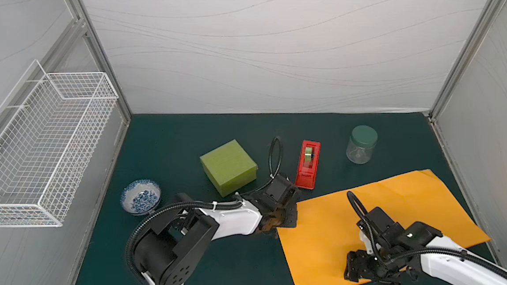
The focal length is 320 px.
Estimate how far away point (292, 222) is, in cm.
85.7
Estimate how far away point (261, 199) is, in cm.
76.3
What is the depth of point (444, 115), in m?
1.250
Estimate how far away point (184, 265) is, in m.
0.485
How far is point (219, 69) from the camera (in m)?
1.107
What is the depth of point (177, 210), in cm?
52.3
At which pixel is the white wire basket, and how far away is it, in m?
(24, 166), 0.696 m
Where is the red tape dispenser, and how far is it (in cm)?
(306, 176), 99.3 cm
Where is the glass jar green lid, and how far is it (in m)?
(361, 141), 1.035 m
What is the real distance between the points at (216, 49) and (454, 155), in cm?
92.3
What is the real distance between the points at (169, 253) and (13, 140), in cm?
45.7
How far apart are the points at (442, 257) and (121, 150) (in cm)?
103.4
